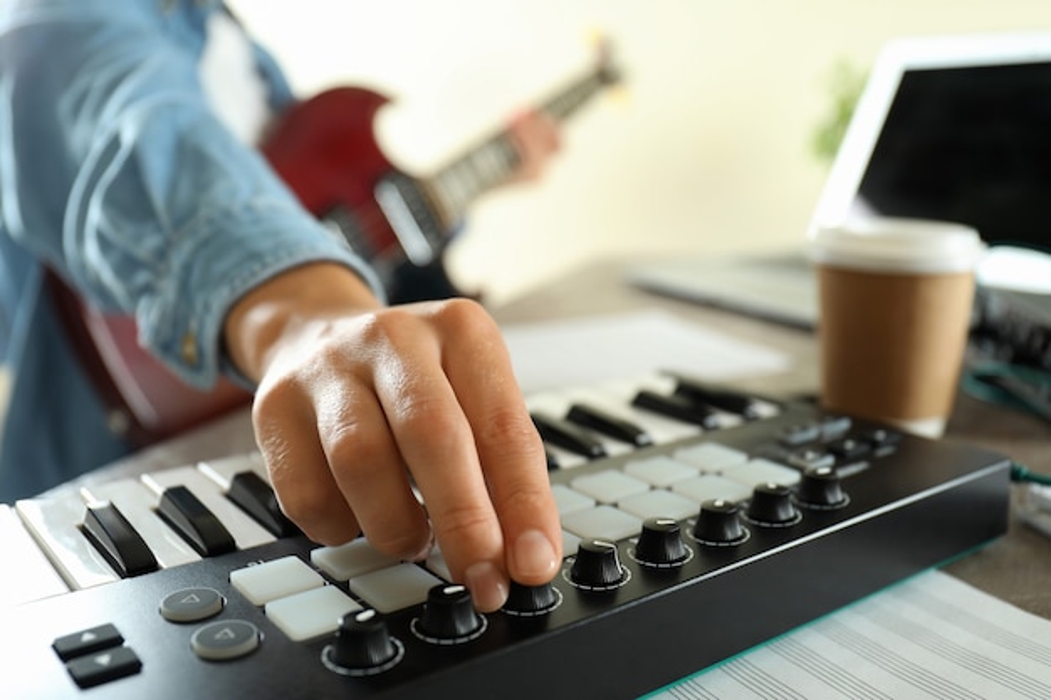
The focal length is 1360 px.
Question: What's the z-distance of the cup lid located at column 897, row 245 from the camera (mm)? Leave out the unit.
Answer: 709

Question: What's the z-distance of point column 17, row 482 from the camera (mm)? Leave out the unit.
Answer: 1026

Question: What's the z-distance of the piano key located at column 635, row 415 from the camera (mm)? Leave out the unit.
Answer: 688

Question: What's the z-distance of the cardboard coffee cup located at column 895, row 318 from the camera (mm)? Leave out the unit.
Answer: 721

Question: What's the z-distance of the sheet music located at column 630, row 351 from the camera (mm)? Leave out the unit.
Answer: 947

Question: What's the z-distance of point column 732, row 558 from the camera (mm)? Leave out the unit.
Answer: 523

